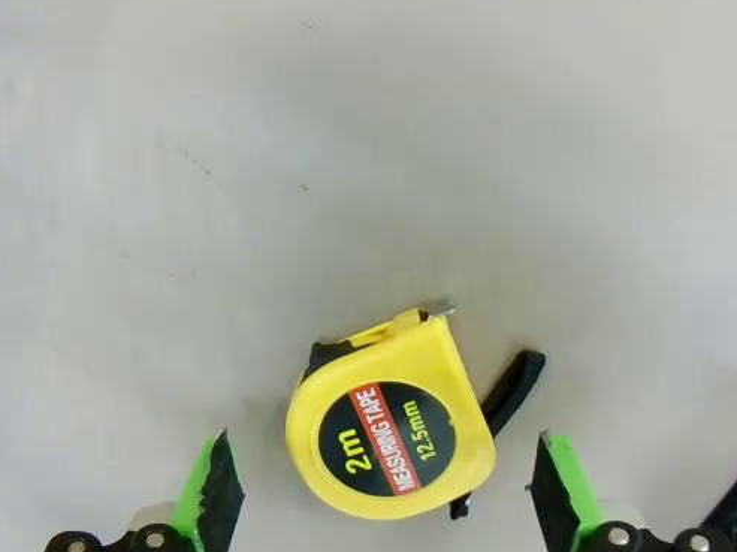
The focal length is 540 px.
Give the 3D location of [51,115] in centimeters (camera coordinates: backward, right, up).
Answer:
(-14.5, -9.9, 5.0)

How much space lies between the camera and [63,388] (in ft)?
0.558

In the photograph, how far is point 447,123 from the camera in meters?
0.146

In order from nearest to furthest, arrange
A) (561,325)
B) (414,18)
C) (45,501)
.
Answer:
(414,18), (561,325), (45,501)

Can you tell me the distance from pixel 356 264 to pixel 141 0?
0.102 m

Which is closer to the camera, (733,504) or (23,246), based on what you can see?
(23,246)

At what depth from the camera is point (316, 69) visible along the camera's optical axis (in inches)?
5.59

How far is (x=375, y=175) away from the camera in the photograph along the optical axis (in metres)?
0.150

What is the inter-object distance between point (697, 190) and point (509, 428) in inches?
3.92

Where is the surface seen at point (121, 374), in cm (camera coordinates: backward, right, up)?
(-16.8, -8.3, -3.3)

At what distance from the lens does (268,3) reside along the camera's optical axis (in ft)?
0.449

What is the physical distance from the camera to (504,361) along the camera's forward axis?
165mm

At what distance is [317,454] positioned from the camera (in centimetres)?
15.1

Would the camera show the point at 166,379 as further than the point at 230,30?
Yes

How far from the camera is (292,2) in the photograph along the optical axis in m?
0.137

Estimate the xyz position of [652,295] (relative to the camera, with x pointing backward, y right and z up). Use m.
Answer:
(-0.159, 0.091, -0.006)

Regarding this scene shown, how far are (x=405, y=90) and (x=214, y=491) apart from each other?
0.378 feet

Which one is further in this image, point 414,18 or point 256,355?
point 256,355

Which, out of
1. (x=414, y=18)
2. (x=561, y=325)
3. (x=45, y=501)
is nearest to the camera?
(x=414, y=18)

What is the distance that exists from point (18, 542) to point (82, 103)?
19.8 centimetres

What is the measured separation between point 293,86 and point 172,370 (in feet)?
0.316

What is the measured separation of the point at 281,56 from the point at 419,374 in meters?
0.095

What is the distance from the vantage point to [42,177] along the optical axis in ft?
0.492
